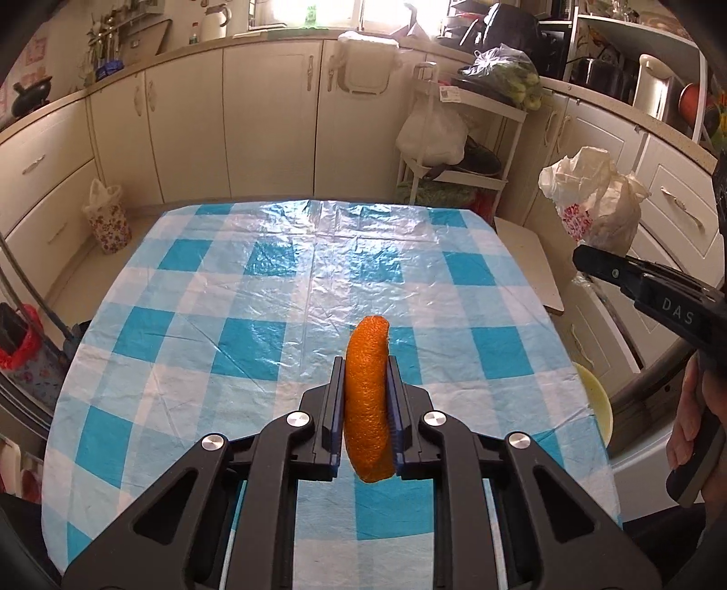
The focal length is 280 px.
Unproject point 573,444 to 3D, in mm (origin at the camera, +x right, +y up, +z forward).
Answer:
(179, -127, 160)

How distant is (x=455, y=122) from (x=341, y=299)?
765 millimetres

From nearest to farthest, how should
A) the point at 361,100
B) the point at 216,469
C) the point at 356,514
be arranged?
the point at 216,469, the point at 356,514, the point at 361,100

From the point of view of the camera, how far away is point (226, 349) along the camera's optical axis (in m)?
0.205

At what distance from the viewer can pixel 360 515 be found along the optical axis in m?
0.131

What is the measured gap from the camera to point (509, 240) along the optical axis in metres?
0.710

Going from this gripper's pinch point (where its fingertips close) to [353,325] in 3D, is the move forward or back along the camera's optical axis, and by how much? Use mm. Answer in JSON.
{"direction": "forward", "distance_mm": 108}

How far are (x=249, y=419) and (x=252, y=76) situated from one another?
107.9 centimetres

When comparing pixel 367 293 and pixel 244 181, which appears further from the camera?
pixel 244 181

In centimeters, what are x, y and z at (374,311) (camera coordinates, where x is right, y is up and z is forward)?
(1.1, -1.5, 25.2)

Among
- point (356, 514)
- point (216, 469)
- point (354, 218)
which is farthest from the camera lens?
point (354, 218)

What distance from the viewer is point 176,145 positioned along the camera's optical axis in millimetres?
852

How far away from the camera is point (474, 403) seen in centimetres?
19.4

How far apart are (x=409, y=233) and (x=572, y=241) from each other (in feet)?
2.080

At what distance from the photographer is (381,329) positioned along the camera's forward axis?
0.397 ft

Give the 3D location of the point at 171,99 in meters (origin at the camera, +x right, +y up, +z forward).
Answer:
(-0.748, 0.770, 0.697)

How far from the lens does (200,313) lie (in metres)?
0.225

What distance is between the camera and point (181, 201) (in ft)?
3.439

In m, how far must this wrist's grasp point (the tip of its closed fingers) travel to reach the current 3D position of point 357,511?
0.097

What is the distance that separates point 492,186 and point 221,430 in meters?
1.022

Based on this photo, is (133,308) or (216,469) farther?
(133,308)

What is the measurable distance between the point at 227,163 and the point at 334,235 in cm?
94.6

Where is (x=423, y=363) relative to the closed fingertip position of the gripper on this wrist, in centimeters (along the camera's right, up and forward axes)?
(5.0, -2.0, 8.7)

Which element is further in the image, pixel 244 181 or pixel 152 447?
pixel 244 181

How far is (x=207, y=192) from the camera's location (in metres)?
1.047

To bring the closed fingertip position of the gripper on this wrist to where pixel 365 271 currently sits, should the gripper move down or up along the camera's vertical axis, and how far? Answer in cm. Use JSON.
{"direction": "up", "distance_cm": 5.9}

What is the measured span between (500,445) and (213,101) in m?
1.202
